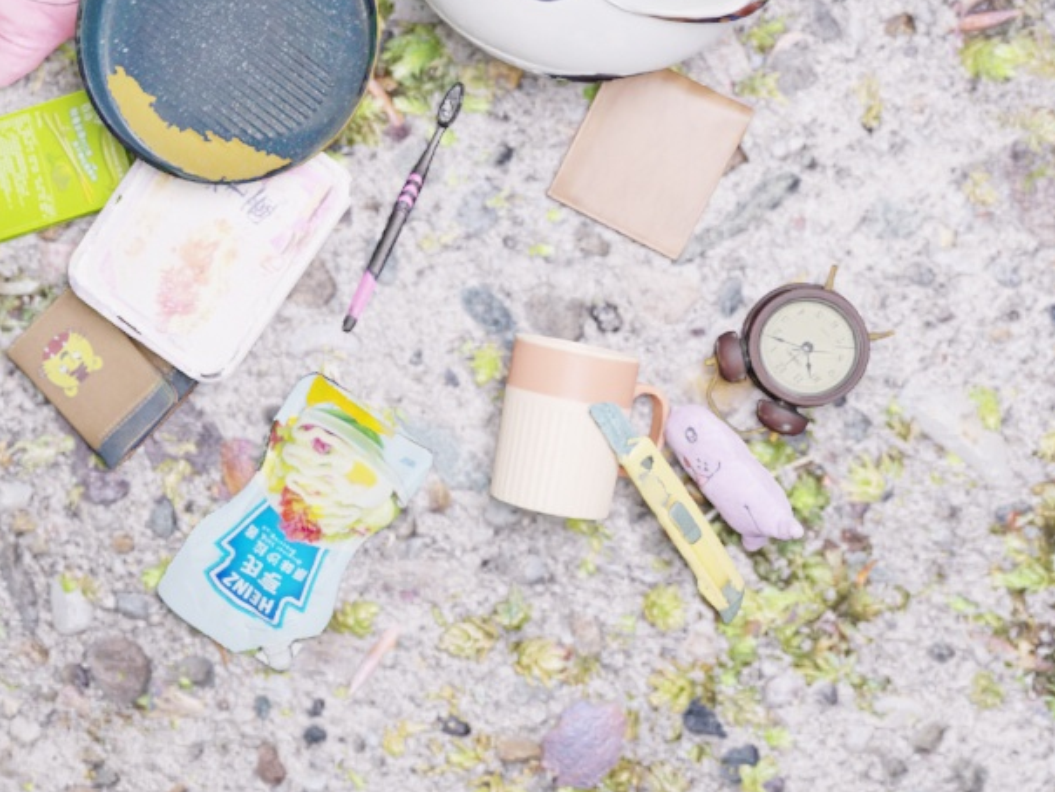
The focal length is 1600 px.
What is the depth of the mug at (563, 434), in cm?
104.1
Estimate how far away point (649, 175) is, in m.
1.06
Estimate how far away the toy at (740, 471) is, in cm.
102.4
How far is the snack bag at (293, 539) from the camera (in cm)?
107.7
